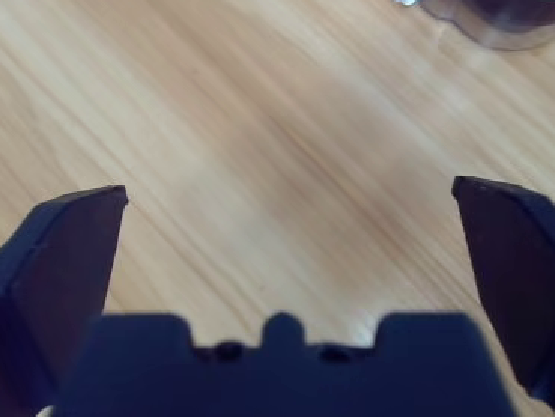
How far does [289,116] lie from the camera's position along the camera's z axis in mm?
243

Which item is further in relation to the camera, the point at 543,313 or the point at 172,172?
the point at 172,172

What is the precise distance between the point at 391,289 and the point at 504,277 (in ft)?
0.431

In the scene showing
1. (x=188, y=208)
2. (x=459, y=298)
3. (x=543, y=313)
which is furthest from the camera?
(x=188, y=208)

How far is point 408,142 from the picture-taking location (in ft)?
0.766

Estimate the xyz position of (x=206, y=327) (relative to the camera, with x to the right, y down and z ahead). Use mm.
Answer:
(-37, 62, 234)

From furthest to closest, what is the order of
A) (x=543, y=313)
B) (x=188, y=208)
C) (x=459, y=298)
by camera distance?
1. (x=188, y=208)
2. (x=459, y=298)
3. (x=543, y=313)

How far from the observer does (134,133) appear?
251 mm

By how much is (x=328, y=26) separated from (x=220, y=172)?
0.329 ft

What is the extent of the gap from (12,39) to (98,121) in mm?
77

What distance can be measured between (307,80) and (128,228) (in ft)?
0.416

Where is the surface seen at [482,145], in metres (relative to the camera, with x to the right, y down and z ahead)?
(0.105, -0.033, 0.229)

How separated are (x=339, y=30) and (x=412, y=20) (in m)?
0.040

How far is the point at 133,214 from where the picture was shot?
0.807ft

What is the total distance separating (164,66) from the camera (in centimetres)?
25.4

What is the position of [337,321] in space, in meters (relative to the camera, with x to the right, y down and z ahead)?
(0.031, 0.057, 0.226)

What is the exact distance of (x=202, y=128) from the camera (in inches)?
9.74

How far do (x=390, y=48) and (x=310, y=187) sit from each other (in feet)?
0.285

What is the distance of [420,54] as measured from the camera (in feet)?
0.783

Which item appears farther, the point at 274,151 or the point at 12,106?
the point at 12,106

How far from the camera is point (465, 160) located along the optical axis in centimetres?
22.9

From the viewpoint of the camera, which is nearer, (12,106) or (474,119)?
(474,119)

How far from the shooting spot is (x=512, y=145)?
0.745ft
